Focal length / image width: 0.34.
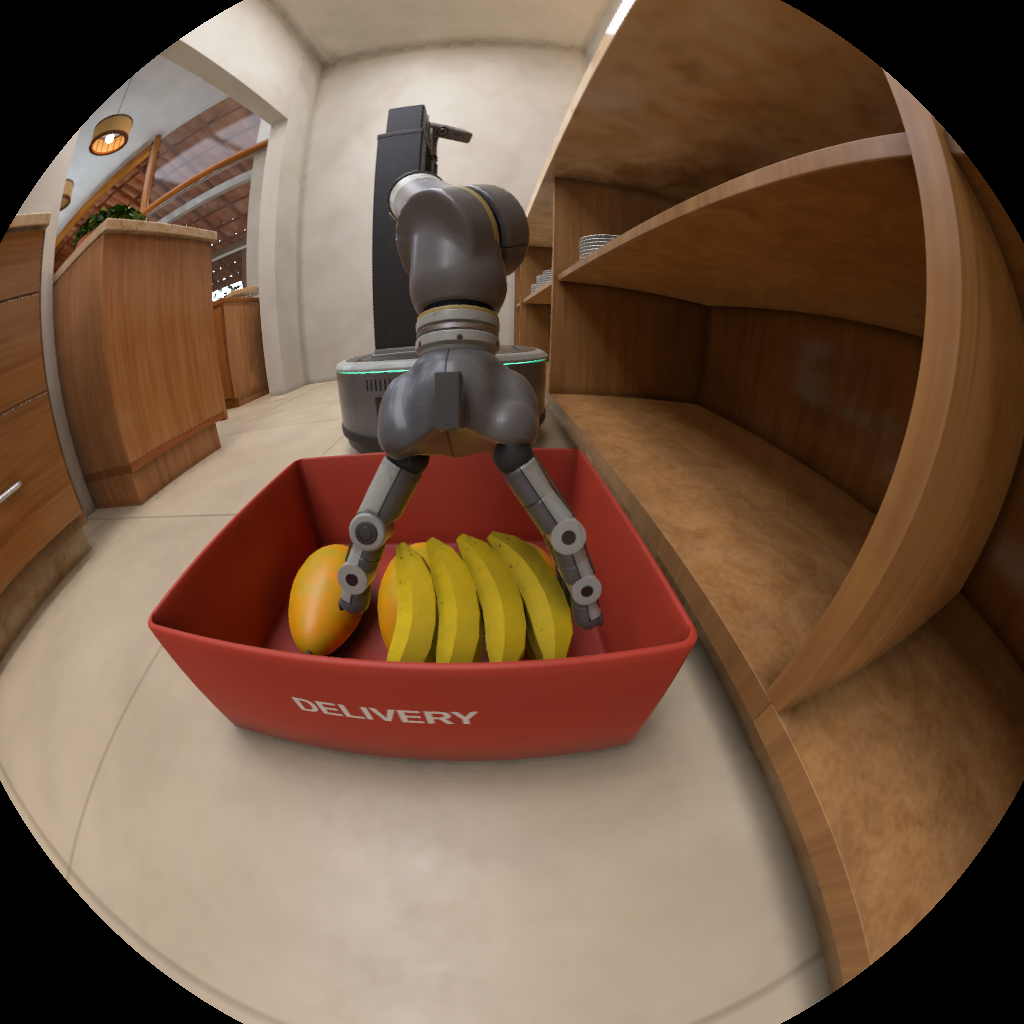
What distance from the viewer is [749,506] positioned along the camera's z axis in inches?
17.40

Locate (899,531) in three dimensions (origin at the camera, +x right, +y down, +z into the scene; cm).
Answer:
(19.5, 1.0, 9.6)

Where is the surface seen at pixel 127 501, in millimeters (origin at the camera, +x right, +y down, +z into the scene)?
(-1236, -34, 624)

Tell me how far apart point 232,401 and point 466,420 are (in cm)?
266.6

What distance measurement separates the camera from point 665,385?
1076 mm

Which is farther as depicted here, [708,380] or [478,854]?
[708,380]

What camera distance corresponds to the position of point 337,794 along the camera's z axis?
0.207m

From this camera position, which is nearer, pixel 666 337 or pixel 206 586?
pixel 206 586

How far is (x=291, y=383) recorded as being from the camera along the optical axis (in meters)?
2.124

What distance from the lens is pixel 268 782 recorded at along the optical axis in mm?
197

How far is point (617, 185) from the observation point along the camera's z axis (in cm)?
71.6

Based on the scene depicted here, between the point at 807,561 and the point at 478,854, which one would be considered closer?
the point at 478,854

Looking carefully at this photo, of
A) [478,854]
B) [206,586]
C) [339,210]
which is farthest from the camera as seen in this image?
[339,210]

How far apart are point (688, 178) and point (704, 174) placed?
6.2 cm

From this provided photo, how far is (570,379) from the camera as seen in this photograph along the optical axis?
1055 mm

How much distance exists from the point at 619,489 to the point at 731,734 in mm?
375

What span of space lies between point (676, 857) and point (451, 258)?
47.5 cm

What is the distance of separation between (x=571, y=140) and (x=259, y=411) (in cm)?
198.8

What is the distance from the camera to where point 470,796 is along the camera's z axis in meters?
0.224

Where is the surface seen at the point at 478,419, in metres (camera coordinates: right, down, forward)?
(-0.019, -0.053, 0.193)

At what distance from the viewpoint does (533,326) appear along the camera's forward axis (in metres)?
1.891

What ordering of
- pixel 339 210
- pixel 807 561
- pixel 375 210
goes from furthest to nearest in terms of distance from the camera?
pixel 339 210 > pixel 375 210 > pixel 807 561

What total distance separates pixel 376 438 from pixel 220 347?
206.7cm
